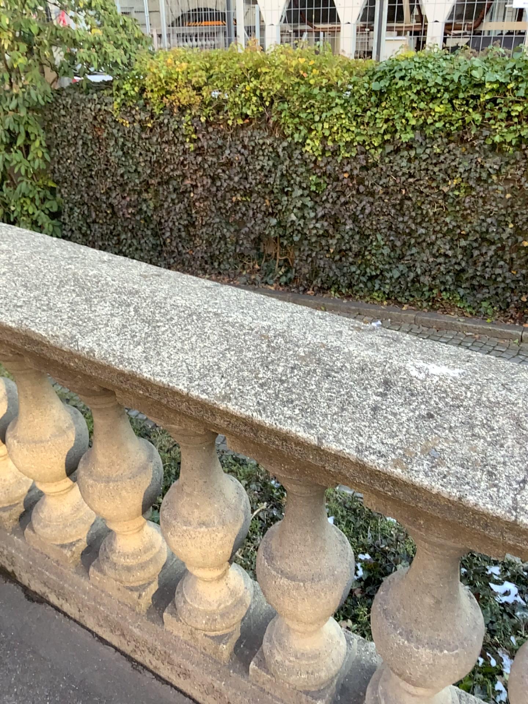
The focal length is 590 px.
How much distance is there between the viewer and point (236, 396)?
841 millimetres

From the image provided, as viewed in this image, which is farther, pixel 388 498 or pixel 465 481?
pixel 388 498

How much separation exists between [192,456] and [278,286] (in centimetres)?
39

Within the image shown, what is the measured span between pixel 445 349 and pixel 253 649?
87cm

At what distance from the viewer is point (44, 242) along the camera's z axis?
4.27ft

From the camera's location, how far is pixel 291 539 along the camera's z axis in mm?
1124

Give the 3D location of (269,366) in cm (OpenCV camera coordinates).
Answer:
(1, 3, 89)

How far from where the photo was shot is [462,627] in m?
1.01

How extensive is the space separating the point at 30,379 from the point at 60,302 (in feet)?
1.42

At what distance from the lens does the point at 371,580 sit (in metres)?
2.78

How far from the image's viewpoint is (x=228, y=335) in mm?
966

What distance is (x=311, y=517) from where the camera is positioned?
110cm

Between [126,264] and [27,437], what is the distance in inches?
23.7

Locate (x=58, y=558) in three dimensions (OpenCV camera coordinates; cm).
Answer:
(-57, 60, 164)

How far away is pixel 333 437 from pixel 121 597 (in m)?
1.05

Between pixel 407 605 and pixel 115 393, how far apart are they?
0.65 m

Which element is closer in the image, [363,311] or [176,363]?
[176,363]

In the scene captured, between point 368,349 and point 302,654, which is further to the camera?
point 302,654

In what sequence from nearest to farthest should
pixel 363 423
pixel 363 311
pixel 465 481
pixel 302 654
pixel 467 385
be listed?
1. pixel 465 481
2. pixel 363 423
3. pixel 467 385
4. pixel 363 311
5. pixel 302 654

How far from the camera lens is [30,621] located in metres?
1.66

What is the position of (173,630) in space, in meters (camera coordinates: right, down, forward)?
(-0.22, 0.71, 1.47)

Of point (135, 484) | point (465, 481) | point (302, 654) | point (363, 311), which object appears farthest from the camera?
point (135, 484)

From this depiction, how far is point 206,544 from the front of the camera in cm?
125
